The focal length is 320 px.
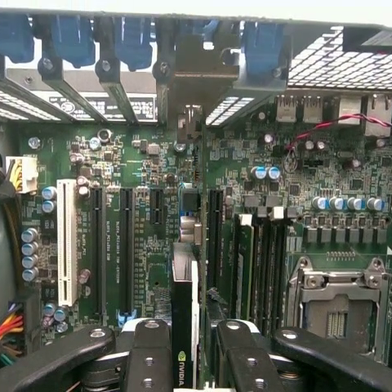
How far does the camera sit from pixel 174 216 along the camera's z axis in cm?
22.8

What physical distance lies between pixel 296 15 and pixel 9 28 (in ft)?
0.274

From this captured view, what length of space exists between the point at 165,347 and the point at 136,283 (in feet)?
0.469

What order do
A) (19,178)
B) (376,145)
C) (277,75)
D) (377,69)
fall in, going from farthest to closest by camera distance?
1. (376,145)
2. (19,178)
3. (377,69)
4. (277,75)

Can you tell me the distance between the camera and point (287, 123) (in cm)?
22.8

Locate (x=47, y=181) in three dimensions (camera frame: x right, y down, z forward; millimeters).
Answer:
(-103, -10, 216)

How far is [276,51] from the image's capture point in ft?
0.348

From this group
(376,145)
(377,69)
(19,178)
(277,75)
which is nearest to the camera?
(277,75)

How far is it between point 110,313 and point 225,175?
129mm

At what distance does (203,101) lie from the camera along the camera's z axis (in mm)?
138

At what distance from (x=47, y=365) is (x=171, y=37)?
4.23 inches

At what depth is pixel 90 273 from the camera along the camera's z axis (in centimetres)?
22.3

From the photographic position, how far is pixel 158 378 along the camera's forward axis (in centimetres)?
7.5

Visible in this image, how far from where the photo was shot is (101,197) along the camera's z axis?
0.706ft

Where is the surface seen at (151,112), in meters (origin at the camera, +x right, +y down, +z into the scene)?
(-0.026, -0.049, 0.189)

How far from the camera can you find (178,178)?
0.227 m

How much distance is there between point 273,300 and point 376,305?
0.080 metres

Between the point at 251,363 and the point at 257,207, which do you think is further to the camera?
the point at 257,207

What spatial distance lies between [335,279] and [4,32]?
244 millimetres

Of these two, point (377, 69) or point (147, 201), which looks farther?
point (147, 201)

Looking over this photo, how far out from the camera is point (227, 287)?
23.4 cm

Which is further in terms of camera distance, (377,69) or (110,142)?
(110,142)

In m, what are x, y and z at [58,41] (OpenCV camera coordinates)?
(-0.043, -0.048, 0.097)
